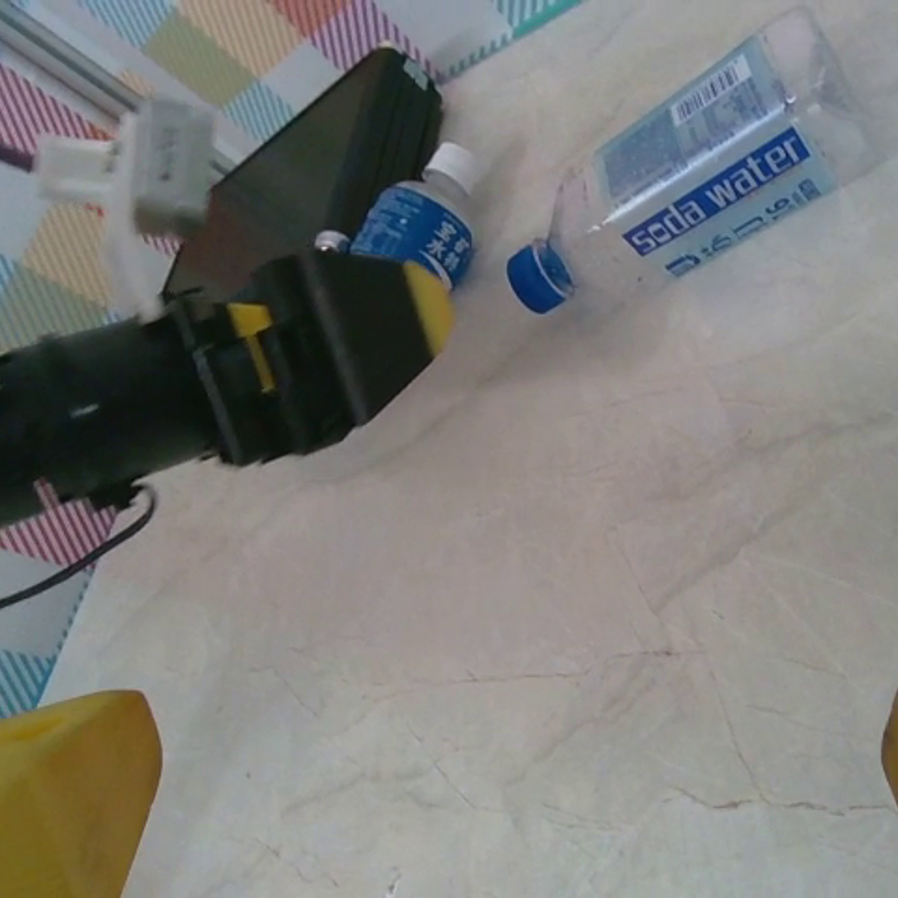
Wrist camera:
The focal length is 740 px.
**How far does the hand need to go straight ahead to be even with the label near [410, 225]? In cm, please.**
Something like 36.4 cm.

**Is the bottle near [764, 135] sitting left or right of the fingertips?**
Right.

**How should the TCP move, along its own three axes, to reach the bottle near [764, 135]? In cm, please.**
Shift 9.1 cm right, 5.8 cm up and 22.4 cm forward.

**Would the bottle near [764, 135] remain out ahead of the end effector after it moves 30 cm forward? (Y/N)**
N

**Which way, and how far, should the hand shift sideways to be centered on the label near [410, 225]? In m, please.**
Estimate: 0.059 m left.

